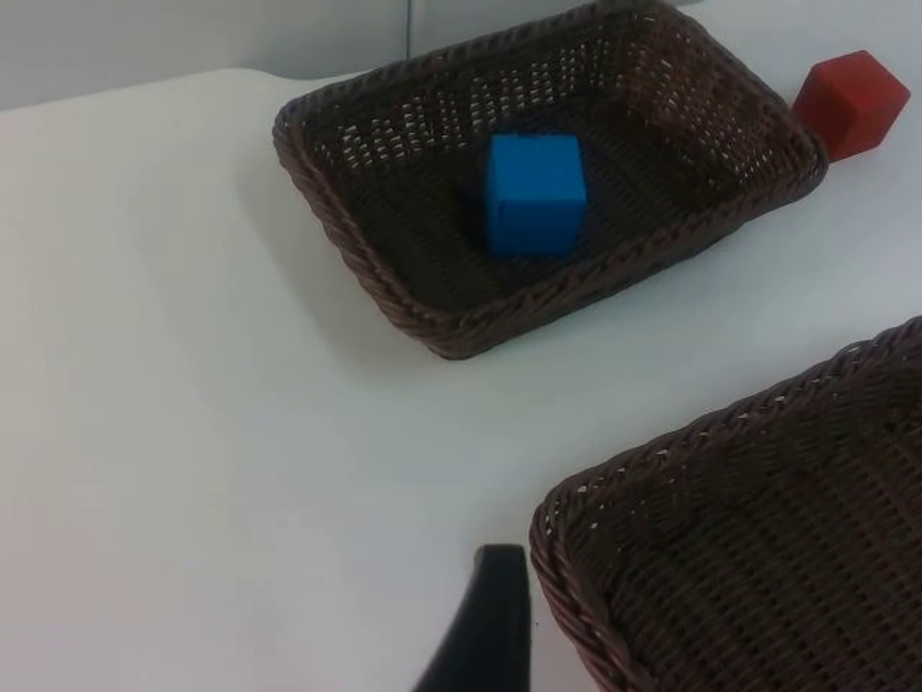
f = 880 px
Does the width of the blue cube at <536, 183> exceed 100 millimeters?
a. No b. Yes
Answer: a.
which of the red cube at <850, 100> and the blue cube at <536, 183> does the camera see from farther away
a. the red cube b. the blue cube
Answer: a.
